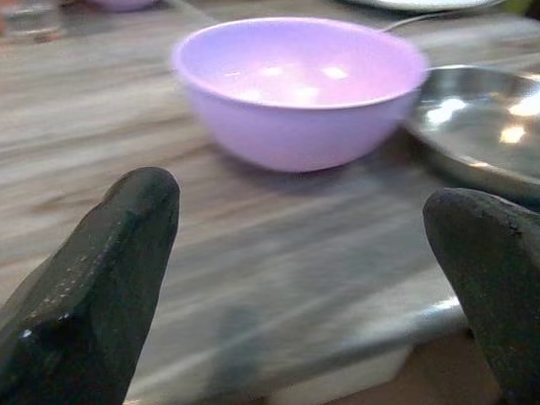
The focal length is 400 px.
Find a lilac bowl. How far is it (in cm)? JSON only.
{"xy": [296, 94], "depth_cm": 27.0}
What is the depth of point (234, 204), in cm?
20.4
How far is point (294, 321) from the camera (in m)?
0.152
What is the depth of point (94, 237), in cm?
6.6
